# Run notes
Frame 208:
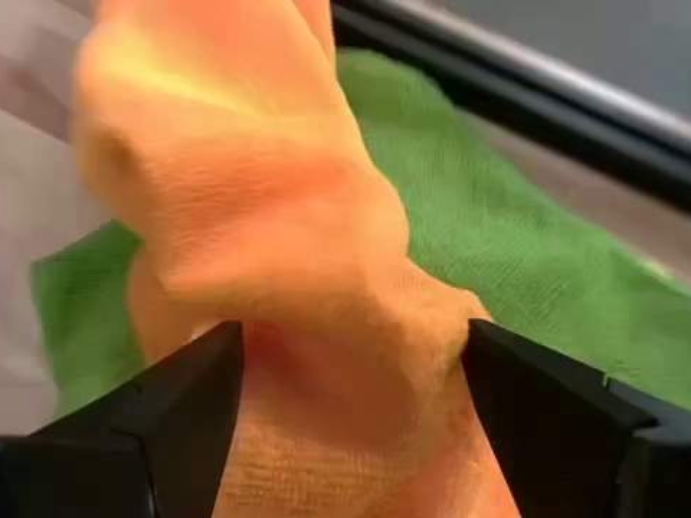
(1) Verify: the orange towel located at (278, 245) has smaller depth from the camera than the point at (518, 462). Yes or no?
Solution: no
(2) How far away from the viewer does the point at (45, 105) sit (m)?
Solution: 0.195
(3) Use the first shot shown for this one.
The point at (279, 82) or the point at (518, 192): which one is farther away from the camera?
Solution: point at (518, 192)
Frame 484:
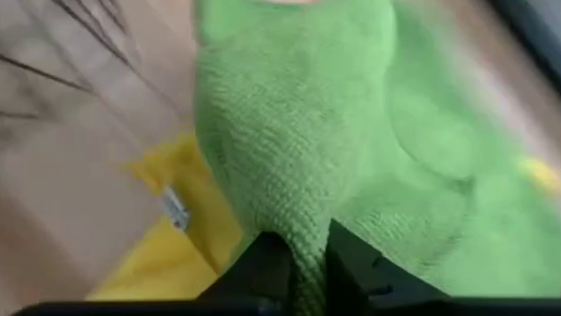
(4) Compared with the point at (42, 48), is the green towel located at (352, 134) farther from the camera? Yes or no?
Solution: no
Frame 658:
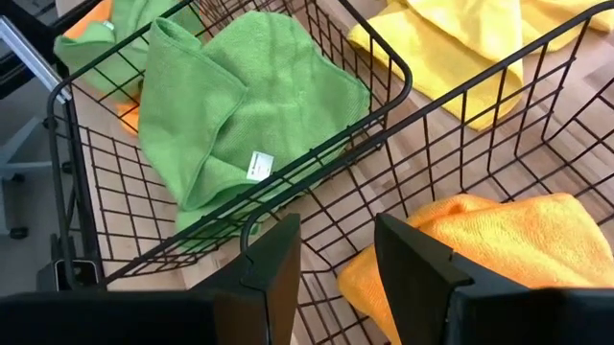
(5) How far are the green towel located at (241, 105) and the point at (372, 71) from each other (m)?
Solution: 0.157
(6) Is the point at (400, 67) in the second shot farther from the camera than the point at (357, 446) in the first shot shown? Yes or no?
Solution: yes
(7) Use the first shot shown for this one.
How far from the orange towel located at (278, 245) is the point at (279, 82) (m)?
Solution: 0.051
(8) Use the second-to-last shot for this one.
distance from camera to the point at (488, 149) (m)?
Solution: 0.235
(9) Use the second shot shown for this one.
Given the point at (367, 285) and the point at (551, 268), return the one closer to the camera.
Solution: point at (367, 285)
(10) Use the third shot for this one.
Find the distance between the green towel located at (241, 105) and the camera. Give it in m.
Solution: 0.295
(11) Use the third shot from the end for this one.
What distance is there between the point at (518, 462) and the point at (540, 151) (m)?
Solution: 0.160
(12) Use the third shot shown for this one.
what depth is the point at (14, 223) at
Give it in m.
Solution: 1.670
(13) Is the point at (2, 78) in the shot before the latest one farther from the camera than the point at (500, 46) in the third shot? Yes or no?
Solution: no
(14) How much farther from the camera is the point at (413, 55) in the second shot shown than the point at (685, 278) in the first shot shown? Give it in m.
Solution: 0.031
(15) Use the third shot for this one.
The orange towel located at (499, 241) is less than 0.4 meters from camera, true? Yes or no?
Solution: yes
